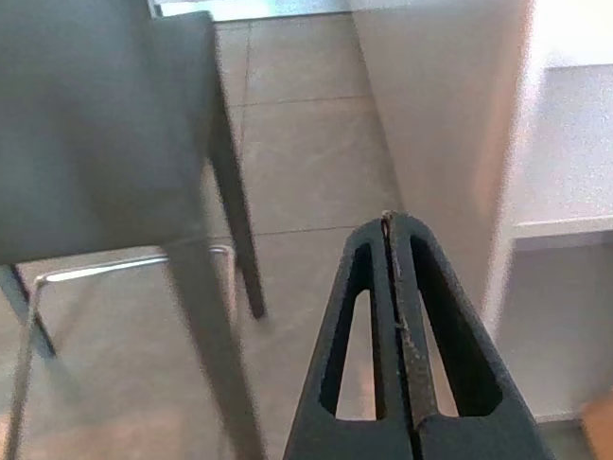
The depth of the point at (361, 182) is 135.6 centimeters.
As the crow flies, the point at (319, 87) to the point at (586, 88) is 105.7 centimeters.
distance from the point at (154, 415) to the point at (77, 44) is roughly 69.8 centimeters
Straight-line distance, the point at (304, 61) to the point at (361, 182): 63.6 centimeters.
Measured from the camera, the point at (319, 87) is 170.6 centimeters away.
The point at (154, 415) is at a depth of 94.8 centimeters.
